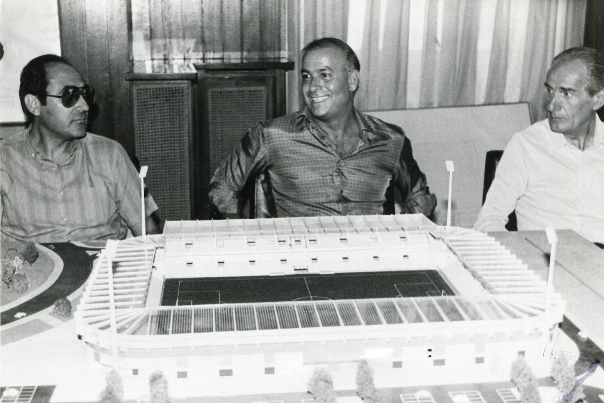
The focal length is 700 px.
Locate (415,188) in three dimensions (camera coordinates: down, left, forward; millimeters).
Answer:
(-55, -484, 2988)

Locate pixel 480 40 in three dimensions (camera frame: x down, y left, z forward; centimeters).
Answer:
(-103, -114, 446)

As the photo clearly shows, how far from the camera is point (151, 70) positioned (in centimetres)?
414

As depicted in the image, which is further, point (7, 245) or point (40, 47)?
point (40, 47)

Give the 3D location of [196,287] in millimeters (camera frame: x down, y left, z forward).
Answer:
(233, 285, 1883)

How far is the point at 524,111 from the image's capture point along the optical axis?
4512mm

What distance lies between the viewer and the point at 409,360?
4.90 ft

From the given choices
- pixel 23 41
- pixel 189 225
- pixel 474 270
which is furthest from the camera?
pixel 23 41

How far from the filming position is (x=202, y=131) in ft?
13.5

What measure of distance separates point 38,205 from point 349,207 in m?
1.26

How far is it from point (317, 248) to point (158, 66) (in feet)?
8.15

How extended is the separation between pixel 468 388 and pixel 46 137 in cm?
204

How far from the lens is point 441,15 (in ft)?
14.4

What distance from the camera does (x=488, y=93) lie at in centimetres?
457

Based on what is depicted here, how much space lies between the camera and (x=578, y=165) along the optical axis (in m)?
2.90

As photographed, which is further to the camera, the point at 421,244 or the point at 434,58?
the point at 434,58

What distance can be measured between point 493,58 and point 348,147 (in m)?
1.92

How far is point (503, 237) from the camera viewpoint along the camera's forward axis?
2443 millimetres

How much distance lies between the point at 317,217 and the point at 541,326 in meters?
0.97

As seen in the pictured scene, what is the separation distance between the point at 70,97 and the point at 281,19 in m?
1.73

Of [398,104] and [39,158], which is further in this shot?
[398,104]

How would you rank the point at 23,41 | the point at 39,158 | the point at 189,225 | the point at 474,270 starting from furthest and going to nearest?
the point at 23,41, the point at 39,158, the point at 189,225, the point at 474,270

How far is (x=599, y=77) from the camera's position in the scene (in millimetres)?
2871
